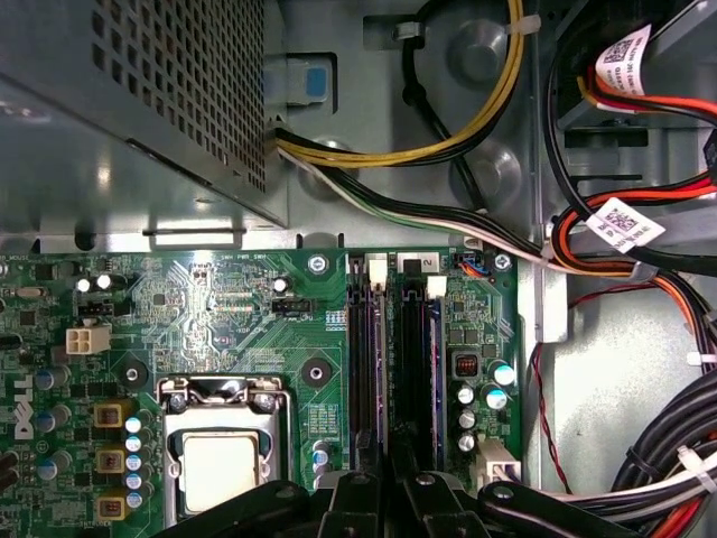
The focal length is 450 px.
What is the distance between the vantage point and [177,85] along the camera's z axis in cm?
8.1

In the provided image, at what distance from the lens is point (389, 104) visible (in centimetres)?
18.6

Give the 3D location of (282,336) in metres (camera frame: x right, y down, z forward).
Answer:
(-0.030, 0.025, 0.177)

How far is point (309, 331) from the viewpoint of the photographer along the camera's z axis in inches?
6.97

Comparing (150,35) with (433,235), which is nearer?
(150,35)

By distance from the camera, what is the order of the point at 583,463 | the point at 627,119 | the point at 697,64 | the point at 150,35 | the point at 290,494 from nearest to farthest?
the point at 150,35 < the point at 290,494 < the point at 697,64 < the point at 627,119 < the point at 583,463

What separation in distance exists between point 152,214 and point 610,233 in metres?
0.131

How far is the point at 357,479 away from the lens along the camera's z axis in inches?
4.23

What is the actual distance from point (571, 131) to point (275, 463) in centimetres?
17.7

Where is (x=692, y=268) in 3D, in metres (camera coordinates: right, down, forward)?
(0.085, -0.002, 0.111)

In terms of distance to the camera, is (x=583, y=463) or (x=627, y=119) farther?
(x=583, y=463)

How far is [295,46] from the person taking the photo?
18.9 cm

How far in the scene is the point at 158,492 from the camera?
176 millimetres

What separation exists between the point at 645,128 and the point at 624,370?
100 mm

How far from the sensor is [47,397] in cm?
18.0

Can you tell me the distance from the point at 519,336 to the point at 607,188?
0.070 metres

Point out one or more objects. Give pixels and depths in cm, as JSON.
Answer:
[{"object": "motherboard", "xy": [223, 313], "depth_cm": 17.8}, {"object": "processor socket", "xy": [219, 460], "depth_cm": 17.2}]

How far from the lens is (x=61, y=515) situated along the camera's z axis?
7.07 inches
